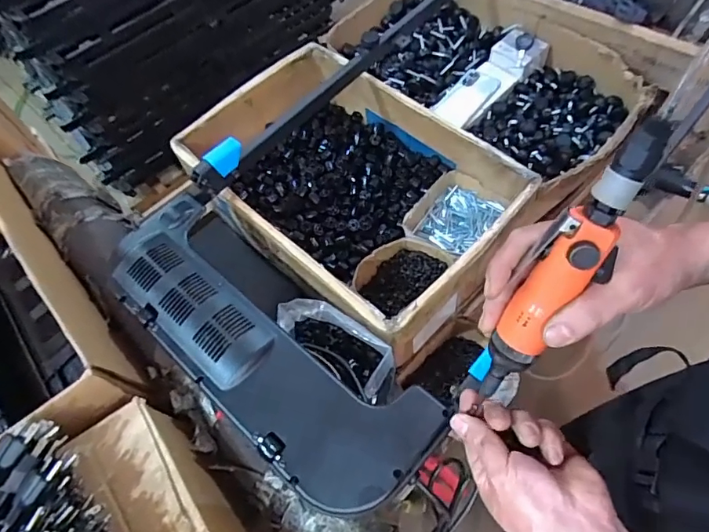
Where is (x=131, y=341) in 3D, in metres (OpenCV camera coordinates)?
(-0.313, 0.106, 0.690)

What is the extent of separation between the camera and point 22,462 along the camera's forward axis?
0.49 metres

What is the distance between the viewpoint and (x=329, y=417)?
0.54 meters

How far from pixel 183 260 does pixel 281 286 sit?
402 millimetres

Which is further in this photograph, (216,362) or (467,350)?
(467,350)

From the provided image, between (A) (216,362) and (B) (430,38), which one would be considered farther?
(B) (430,38)

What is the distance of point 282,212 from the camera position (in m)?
0.89

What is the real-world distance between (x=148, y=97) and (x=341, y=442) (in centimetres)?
178.1

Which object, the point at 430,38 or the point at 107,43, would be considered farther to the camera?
the point at 107,43

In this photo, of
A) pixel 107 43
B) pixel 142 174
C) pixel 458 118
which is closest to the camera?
pixel 458 118

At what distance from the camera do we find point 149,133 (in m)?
2.00

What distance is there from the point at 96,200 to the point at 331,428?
578mm

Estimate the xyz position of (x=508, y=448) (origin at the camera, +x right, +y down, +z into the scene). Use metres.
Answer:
(0.133, 0.158, 0.420)

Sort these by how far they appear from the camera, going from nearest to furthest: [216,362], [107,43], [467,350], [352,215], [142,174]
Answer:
[216,362], [467,350], [352,215], [107,43], [142,174]

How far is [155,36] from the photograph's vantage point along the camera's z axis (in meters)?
1.67

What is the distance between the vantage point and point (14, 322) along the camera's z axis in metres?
0.84

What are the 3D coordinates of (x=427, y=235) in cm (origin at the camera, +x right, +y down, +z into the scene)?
(13.0, -5.3, 86.5)

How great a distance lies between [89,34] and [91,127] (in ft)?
0.94

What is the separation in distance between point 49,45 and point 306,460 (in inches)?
55.05

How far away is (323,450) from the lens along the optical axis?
1.716 feet

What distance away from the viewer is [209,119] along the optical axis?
85.8cm

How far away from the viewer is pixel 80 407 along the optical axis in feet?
1.82

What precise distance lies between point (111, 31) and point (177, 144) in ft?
3.13
